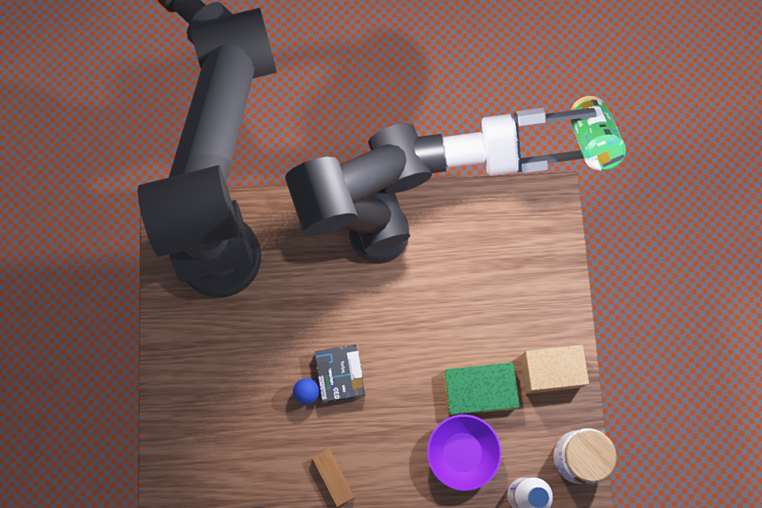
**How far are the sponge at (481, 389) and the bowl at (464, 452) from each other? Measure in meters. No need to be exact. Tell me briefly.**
About 0.1m, straight-line.

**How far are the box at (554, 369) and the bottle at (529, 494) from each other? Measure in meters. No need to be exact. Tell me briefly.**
About 0.2m, straight-line.

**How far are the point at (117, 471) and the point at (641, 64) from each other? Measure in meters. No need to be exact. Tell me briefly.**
About 1.6m, straight-line.

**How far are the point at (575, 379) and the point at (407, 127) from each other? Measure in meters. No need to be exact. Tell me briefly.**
About 0.5m, straight-line.

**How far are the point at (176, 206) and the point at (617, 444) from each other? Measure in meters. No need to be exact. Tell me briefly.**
About 1.3m, straight-line.

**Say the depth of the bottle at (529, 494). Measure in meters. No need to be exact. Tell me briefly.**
Roughly 1.4m.

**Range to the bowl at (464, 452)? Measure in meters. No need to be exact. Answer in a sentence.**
It's about 1.5m away.

